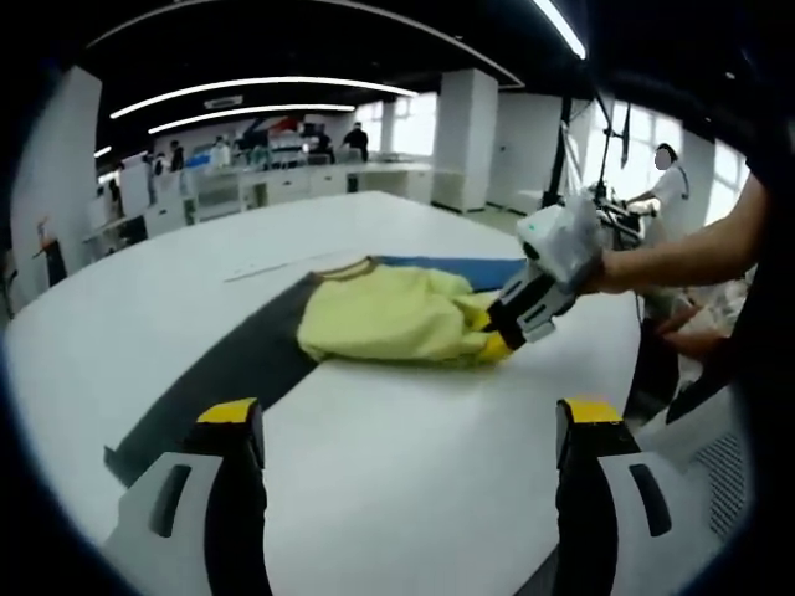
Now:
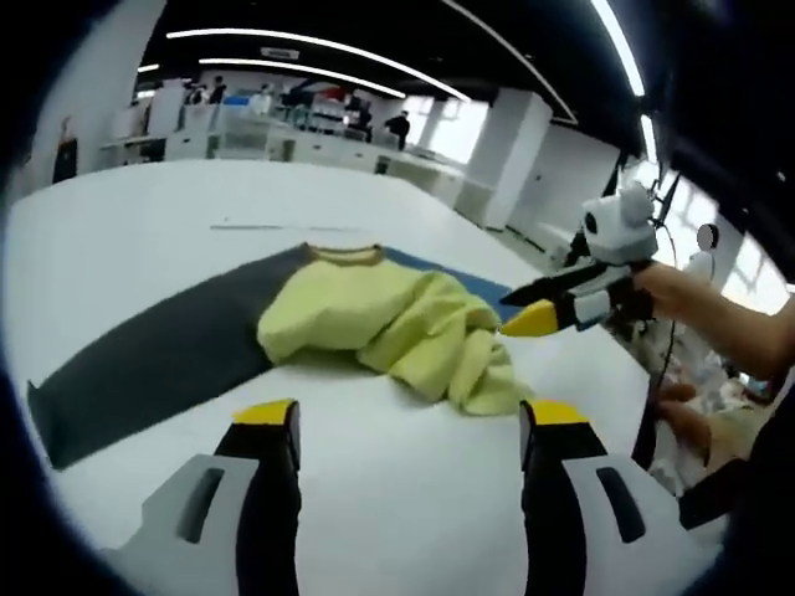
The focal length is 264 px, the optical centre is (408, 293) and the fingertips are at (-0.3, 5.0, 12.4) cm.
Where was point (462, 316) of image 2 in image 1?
[464, 298]
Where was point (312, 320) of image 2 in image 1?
[340, 325]
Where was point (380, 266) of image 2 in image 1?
[377, 272]
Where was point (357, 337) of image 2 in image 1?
[379, 332]
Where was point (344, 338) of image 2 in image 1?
[369, 333]
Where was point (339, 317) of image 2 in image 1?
[359, 320]
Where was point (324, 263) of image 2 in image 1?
[331, 282]
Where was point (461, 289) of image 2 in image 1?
[456, 276]
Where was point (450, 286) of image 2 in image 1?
[444, 275]
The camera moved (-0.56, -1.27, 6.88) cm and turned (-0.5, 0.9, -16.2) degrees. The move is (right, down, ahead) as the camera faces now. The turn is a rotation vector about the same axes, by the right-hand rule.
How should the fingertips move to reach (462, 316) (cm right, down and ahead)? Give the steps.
Same point in image 1: (464, 298)
Lens distortion: small
With the camera's turn undone = (464, 298) rotated by (0.5, -0.9, 16.2) degrees = (456, 311)
Parallax in x = 456 − 462 = -6 px, too small to triangulate
Depth by eye ≈ 24.1 cm
Right of the camera ≈ 5.1 cm
Down from the camera ≈ 2.1 cm
Offset = (right, down, depth) − fingertips = (5.1, 2.1, 24.1) − (-0.3, 5.0, 12.4) = (5.4, -2.9, 11.7) cm
Between the fingers? no
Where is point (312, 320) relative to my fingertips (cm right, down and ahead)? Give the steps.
Same point in image 1: (340, 325)
Lens distortion: too large to triangulate
Depth by eye ≈ 19.9 cm
Right of the camera ≈ -7.6 cm
Down from the camera ≈ 2.1 cm
Offset = (right, down, depth) − fingertips = (-7.6, 2.1, 19.9) − (-0.3, 5.0, 12.4) = (-7.3, -2.9, 7.5) cm
Between the fingers? no
